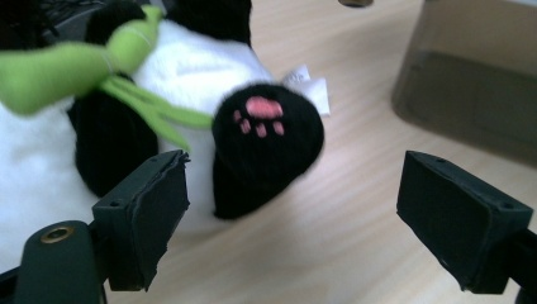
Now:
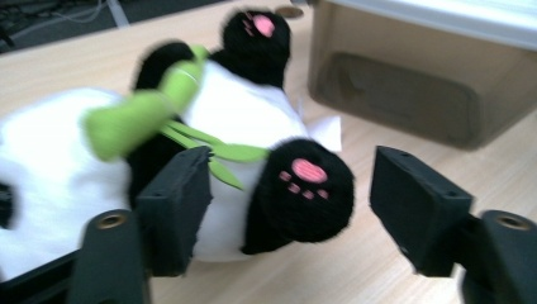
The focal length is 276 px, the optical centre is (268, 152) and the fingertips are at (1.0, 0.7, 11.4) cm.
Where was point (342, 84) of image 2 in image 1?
[436, 94]
